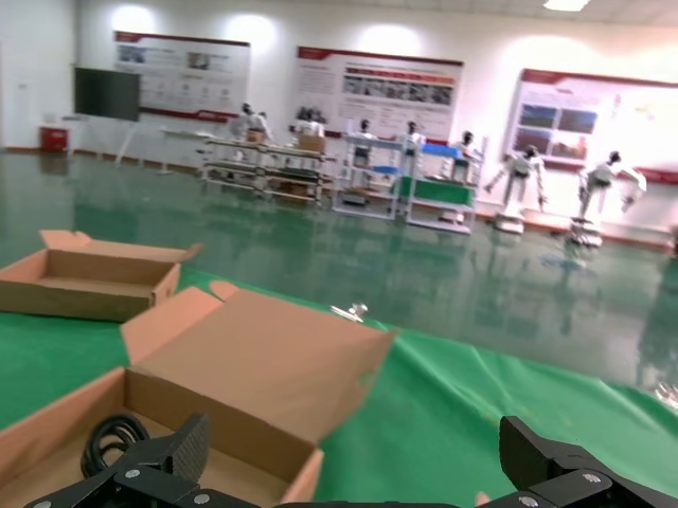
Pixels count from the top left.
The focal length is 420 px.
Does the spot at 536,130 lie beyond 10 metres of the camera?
Nope.
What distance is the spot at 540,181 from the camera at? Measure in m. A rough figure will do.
4.7 metres or so.
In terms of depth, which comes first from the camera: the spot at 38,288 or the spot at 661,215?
The spot at 38,288 is in front.
